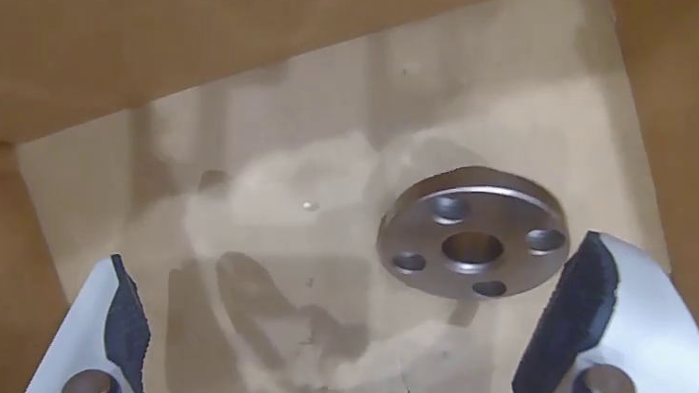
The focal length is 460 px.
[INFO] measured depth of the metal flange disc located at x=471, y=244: 15 cm
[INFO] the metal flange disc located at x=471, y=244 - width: 6 cm
